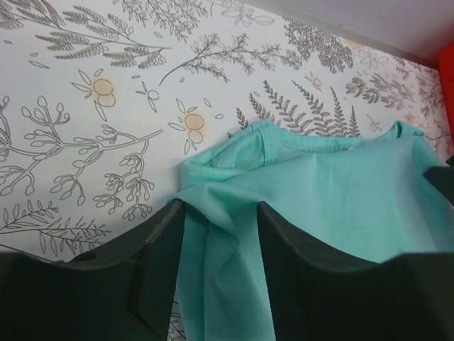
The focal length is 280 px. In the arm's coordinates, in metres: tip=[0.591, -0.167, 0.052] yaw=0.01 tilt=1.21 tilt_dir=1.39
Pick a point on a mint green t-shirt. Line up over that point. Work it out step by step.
Mint green t-shirt: pixel (357, 192)
Where the gripper would land: (214, 208)
Offset right in the image: about 0.117 m
Offset up in the image: about 0.021 m
Image right, in the arm's axes = (cos(yaw), sin(yaw)) = (cos(0.01), sin(0.01)) = (1.000, 0.010)
Image up, in the arm's axes = (-sin(yaw), cos(yaw)) = (-0.010, 1.000)
Move = offset right * image right + offset up * image up = 0.117 * (1.000, 0.010) + 0.021 * (-0.010, 1.000) = (0.117, 0.022) m
Target = tip + move = (0.591, -0.167) + (0.117, 0.022) = (0.708, -0.145) m
Length of the move = sqrt(0.117^2 + 0.022^2) = 0.119 m
Lined up before the move (within 0.02 m)? 0.119 >= 0.02, so no
